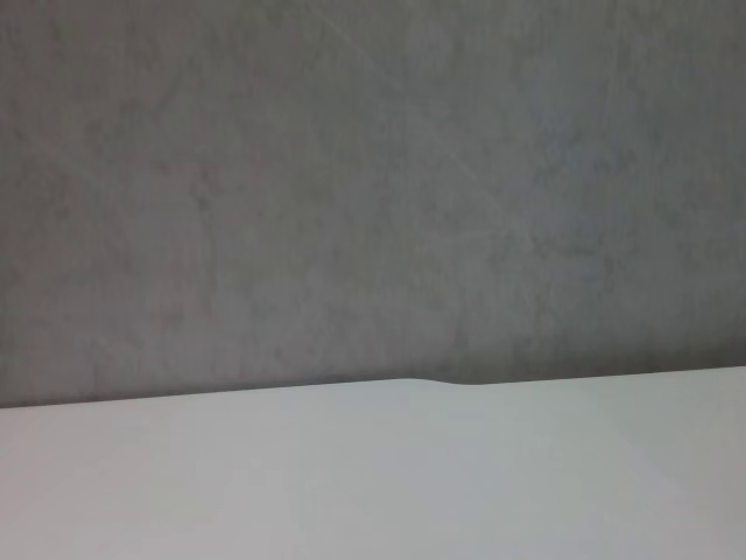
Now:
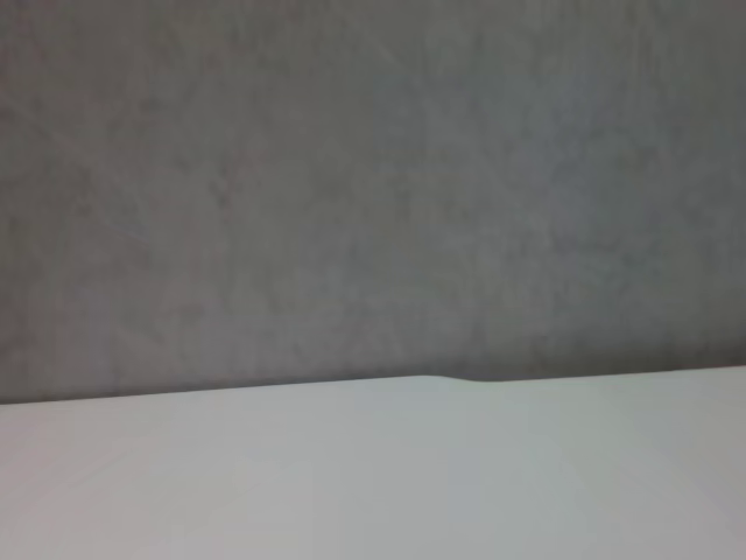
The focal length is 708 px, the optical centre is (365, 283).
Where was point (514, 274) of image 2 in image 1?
[496, 277]
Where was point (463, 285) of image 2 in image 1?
[445, 288]
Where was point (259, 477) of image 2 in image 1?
[238, 483]
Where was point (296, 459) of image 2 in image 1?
[276, 464]
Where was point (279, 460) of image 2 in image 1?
[258, 465]
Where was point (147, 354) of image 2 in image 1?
[128, 358]
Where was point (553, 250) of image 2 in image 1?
[534, 252]
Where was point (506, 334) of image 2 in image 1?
[488, 336]
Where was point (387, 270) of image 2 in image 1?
[369, 273]
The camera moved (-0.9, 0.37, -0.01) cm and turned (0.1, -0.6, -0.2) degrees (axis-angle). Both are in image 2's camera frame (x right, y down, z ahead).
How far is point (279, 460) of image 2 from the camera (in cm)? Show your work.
Same point in image 1: (258, 465)
Lens distortion: small
Without the rotation = (258, 465) rotated by (-0.1, 0.6, 0.2) degrees = (265, 466)
Parallax in x = 265 - 279 = -14 px
Pixels from centre = 265 - 365 = -100 px
Depth = (focal length · move right - pixels from centre · move ahead) / parallax = (708 · (-0.9) - (-100) · (-0.01)) / (-14) = (-637.2 - 1) / (-14) = -638.2 / (-14) = 45.6 cm
